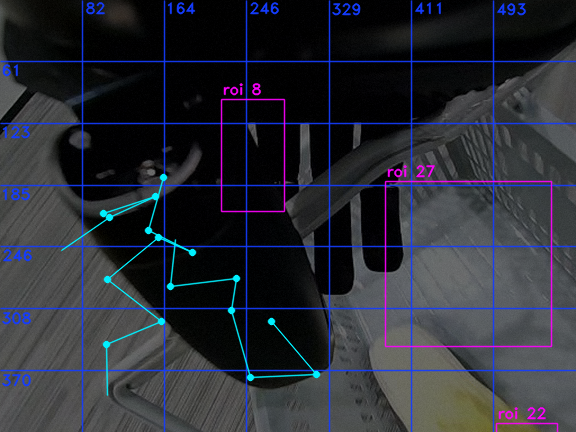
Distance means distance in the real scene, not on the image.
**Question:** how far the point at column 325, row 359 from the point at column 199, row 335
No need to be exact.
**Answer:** Approximately 3 cm.

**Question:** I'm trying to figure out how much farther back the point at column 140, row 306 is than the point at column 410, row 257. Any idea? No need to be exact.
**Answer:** Approximately 55 cm.

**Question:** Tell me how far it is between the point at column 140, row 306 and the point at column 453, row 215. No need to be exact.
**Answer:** Approximately 86 cm.

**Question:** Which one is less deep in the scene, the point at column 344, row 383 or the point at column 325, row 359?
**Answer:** The point at column 325, row 359.

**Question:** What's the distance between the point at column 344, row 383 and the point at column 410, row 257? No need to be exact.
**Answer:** Approximately 17 cm.

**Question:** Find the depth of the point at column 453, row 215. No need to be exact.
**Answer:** Approximately 38 cm.

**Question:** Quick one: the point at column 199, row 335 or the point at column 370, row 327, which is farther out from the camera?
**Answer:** The point at column 370, row 327.

